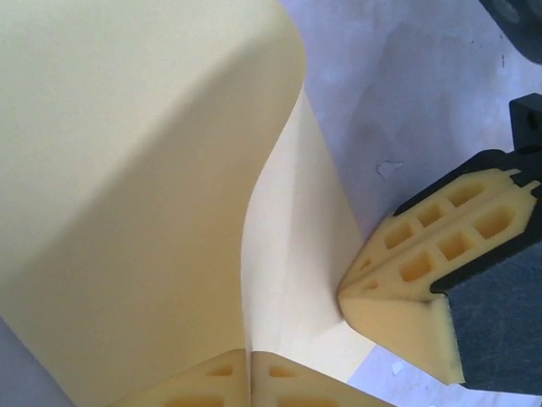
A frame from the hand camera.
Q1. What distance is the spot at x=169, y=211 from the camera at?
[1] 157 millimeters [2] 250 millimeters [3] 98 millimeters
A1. 3

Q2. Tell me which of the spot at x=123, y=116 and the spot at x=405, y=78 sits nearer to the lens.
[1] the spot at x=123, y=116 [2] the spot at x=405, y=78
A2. 1

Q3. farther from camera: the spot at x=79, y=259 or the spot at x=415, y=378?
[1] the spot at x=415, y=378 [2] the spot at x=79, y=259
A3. 1

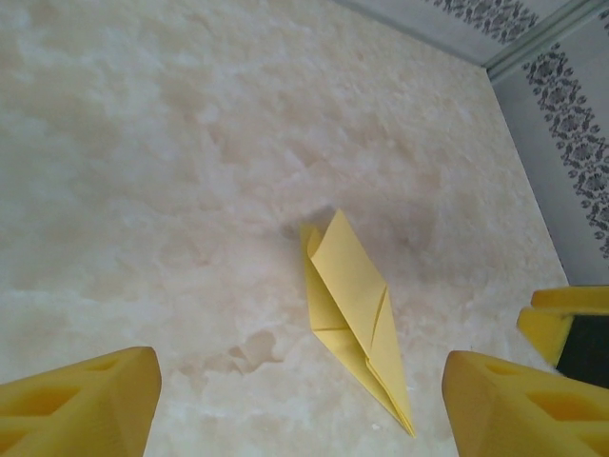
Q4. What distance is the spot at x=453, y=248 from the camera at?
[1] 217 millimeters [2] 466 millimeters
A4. 2

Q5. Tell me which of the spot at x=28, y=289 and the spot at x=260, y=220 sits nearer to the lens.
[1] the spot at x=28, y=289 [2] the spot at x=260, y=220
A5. 1

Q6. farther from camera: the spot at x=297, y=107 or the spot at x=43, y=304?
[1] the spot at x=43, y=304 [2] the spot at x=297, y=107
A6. 2

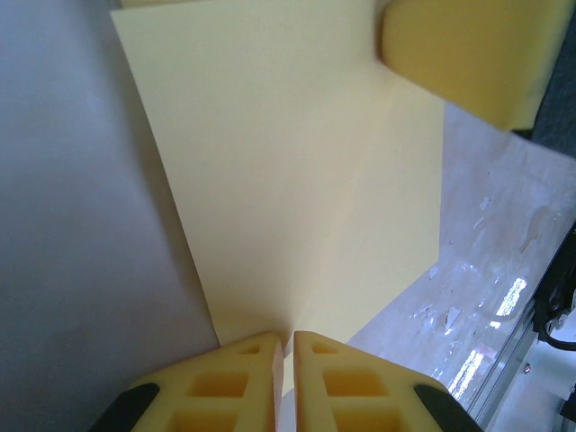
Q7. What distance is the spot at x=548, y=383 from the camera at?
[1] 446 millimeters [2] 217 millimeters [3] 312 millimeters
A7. 1

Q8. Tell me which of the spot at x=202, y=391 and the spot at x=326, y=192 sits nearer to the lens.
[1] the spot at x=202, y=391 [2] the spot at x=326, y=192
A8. 1

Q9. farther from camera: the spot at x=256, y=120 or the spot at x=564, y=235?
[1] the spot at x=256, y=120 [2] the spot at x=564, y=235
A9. 2

